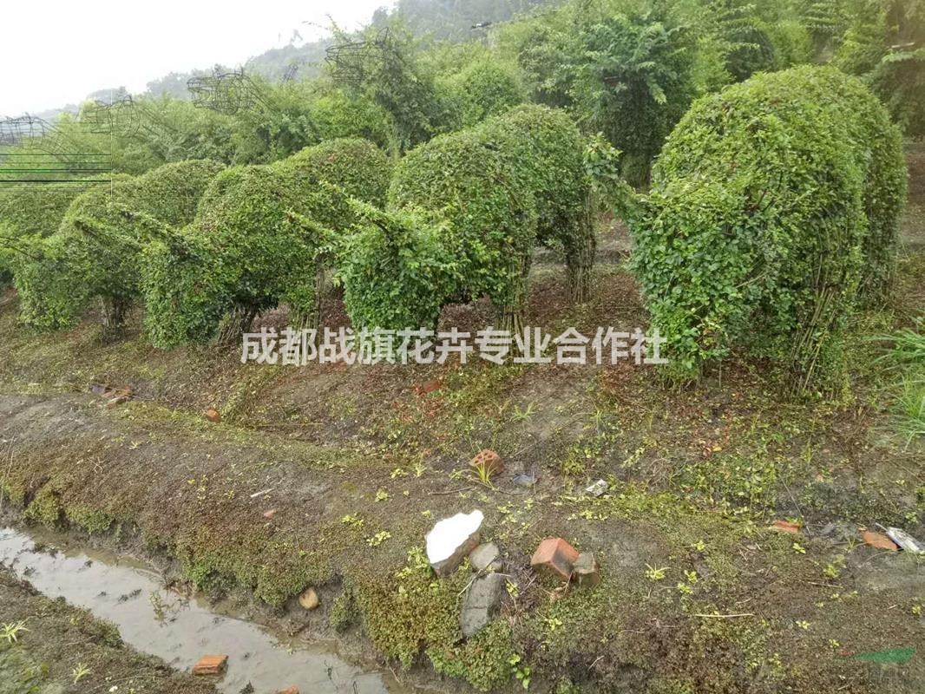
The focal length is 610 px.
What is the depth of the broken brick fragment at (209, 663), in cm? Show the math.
Endpoints: (193, 665), (226, 665)
Real size ~ 24.9 cm
Size in pixels = 226 - 193 = 33 px
Depth = focal length * real size / size in pixels = 610 * 24.9 / 33 = 460.3 cm
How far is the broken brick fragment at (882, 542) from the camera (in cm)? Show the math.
Endpoints: (862, 537), (898, 546)
Real size ~ 28.0 cm
Size in pixels = sqrt((898 - 862)**2 + (546 - 537)**2) = 37 px
Depth = focal length * real size / size in pixels = 610 * 28.0 / 37 = 461.6 cm
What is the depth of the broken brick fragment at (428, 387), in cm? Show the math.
Endpoints: (416, 390), (441, 383)
Real size ~ 32.4 cm
Size in pixels = sqrt((441 - 416)**2 + (390 - 383)**2) = 26 px
Depth = focal length * real size / size in pixels = 610 * 32.4 / 26 = 760.2 cm
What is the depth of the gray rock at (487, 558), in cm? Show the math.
Endpoints: (468, 557), (501, 557)
Real size ~ 25.2 cm
Size in pixels = 501 - 468 = 33 px
Depth = focal length * real size / size in pixels = 610 * 25.2 / 33 = 465.8 cm
